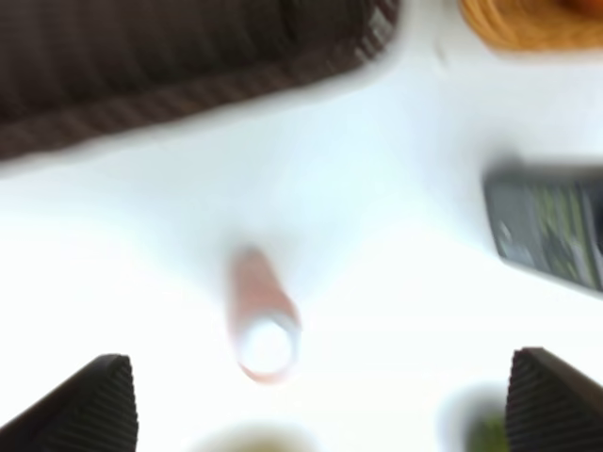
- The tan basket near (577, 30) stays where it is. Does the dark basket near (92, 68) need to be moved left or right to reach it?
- Right
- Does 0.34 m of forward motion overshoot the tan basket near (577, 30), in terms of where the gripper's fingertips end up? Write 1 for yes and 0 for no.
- 1
